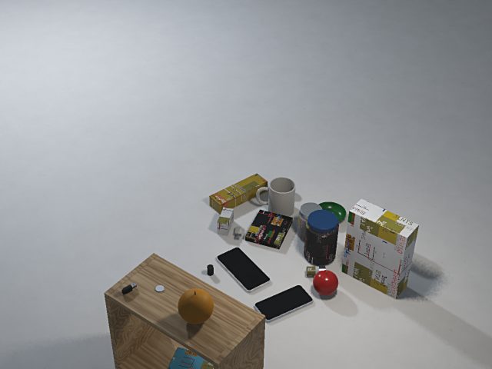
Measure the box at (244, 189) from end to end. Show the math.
Real size: about 18.4 cm
Opposite edges: (211, 206), (265, 180)
Size in the image = sqrt((265 - 211)^2 + (206 - 180)^2) = 60 px
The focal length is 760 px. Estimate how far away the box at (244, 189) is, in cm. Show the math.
Distance from the camera = focal length * real size / size in the image = 760 * 18.4 / 60 = 233.1 cm
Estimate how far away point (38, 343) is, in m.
1.811
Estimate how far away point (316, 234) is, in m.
1.961
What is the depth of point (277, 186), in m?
2.199
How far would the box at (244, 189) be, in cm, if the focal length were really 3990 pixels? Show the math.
Distance from the camera = focal length * real size / size in the image = 3990 * 18.4 / 60 = 1223.6 cm
